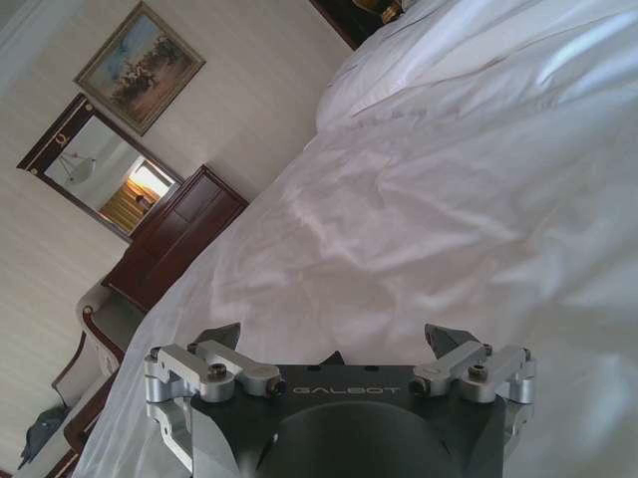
Query: what is distance between pixel (265, 335) and pixel (415, 141)
[mm] Leave out the unit.
Result: 354
Query: Has pixel (264, 270) got more than 300 mm of space between it and the camera? Reply YES or NO.
Result: YES.
Query: Give me the depth of pixel (592, 368). [mm] Leave out the unit.
Result: 192
